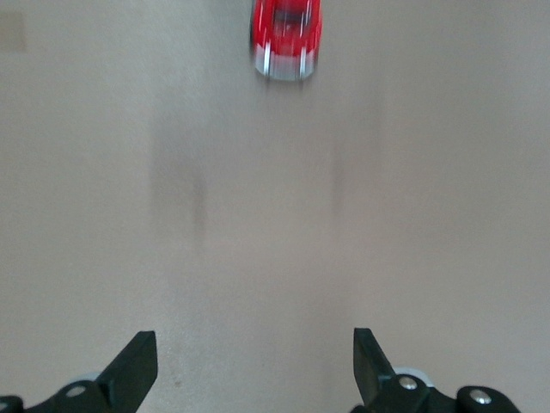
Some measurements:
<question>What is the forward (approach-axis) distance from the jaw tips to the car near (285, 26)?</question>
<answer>I'd say 55 mm.</answer>
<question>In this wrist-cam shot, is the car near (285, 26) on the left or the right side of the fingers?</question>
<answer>Right, no doubt.</answer>
